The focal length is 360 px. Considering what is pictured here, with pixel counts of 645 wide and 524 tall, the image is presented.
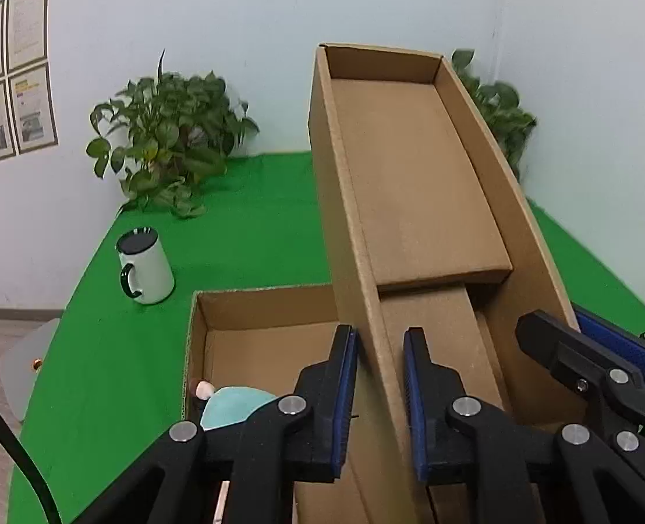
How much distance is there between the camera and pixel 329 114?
145 millimetres

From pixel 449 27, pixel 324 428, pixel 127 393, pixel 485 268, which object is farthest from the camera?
pixel 449 27

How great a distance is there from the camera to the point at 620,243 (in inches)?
24.01

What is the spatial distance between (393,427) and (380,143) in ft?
0.41

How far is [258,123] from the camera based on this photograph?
42.96 inches

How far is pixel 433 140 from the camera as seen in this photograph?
16.5cm

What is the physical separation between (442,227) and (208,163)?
2.719 ft

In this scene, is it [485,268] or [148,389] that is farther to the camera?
[148,389]

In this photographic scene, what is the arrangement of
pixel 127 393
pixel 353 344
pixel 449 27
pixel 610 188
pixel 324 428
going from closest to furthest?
pixel 324 428, pixel 353 344, pixel 127 393, pixel 610 188, pixel 449 27

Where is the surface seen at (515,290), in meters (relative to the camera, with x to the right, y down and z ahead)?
(0.081, 0.013, 0.135)

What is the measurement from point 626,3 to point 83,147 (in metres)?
1.66

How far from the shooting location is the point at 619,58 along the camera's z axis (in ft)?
1.62

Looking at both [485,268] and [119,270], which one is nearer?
[485,268]

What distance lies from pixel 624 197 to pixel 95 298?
1119mm

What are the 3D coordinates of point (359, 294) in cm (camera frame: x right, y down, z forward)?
(1.1, 1.0, 11.1)

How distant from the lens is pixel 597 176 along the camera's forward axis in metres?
0.66

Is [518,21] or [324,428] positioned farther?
[518,21]

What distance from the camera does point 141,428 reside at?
379 millimetres

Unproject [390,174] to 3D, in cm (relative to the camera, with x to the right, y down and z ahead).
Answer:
(3.0, -3.9, 15.4)

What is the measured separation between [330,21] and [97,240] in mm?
1177

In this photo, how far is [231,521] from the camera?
0.148 ft

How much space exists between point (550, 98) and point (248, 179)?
0.89 m

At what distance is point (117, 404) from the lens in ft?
1.33
